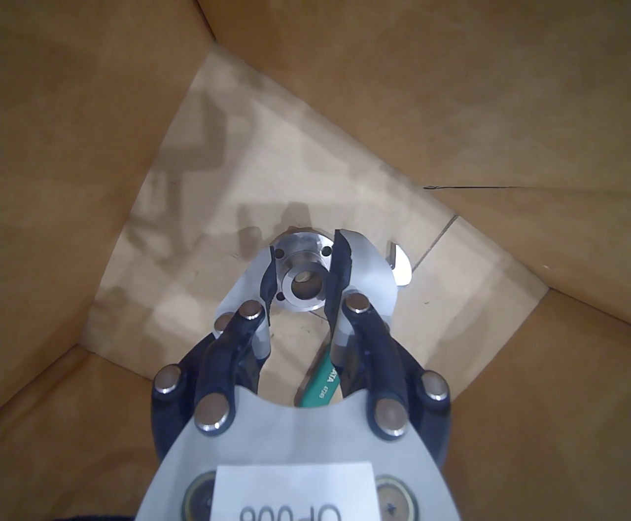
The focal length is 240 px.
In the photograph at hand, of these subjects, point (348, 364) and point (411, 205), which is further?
point (411, 205)

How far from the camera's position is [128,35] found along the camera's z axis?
0.07 m

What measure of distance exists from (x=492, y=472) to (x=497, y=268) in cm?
14.2

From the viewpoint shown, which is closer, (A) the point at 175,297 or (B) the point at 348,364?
(B) the point at 348,364

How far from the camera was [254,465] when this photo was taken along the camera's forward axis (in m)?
0.05

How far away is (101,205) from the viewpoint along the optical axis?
0.11 meters

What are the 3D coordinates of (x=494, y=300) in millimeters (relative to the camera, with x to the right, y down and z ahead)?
(142, 39, 172)

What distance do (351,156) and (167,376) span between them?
0.14 metres

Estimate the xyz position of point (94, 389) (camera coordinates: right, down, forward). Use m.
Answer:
(-0.141, 0.093, 0.146)

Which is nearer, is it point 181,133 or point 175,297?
point 181,133

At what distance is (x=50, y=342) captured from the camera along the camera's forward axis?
0.13 metres

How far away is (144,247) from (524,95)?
7.28 inches

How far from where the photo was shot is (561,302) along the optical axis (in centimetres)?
16.0

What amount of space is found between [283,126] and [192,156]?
0.06 metres

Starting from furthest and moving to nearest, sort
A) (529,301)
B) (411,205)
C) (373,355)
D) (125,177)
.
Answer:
(529,301), (411,205), (125,177), (373,355)

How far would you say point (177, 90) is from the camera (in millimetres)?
117

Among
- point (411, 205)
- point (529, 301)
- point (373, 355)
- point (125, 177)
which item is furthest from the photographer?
point (529, 301)

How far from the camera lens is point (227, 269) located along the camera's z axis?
15.5cm

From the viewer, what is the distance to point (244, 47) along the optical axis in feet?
0.34

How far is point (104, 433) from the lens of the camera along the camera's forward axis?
13.0cm

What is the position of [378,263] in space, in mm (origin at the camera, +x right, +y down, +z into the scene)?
(31, 6, 105)

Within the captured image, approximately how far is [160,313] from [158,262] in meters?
0.04

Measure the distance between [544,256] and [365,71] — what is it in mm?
137
